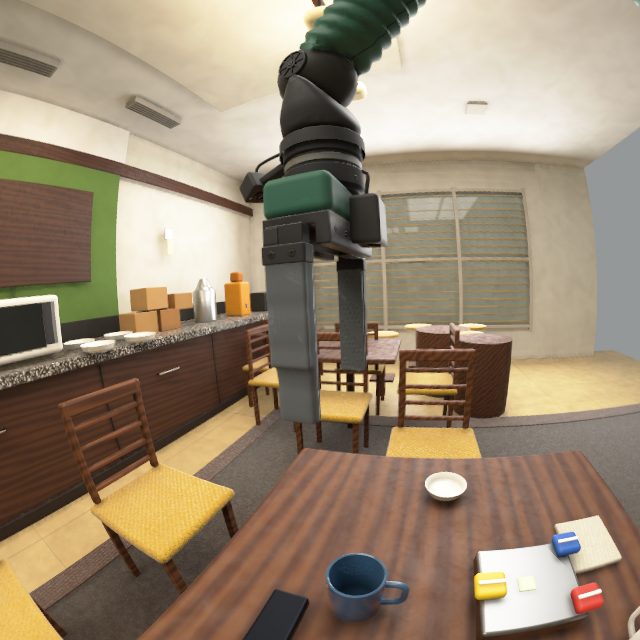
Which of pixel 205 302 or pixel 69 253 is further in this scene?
pixel 205 302

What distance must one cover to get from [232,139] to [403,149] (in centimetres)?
242.7

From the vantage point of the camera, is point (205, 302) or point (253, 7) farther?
point (205, 302)

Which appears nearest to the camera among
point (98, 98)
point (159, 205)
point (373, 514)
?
point (373, 514)

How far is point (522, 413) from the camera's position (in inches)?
89.57

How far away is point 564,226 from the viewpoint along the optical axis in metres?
3.486

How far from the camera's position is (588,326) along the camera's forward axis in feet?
11.540

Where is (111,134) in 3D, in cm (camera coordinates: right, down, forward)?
(-226.0, -201.1, 219.9)

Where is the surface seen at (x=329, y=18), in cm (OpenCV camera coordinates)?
(0.8, -24.4, 15.1)

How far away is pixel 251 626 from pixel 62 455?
6.094ft

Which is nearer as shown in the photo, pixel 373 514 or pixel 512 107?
pixel 373 514

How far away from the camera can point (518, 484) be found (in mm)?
532

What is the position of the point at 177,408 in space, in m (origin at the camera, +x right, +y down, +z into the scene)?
(-1.255, 0.779, 2.323)

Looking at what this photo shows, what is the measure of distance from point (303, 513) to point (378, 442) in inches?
69.68

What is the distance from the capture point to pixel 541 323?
382.8 centimetres

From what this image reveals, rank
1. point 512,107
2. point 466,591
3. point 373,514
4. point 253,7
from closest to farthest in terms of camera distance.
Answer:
point 466,591, point 373,514, point 253,7, point 512,107

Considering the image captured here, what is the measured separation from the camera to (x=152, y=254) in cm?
312.5

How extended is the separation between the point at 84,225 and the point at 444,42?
3566mm

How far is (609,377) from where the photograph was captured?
2558 mm

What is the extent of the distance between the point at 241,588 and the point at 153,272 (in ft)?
11.602

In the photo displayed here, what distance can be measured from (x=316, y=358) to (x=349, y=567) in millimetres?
401

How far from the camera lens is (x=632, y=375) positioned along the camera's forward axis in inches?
94.25

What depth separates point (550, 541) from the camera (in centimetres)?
33.0
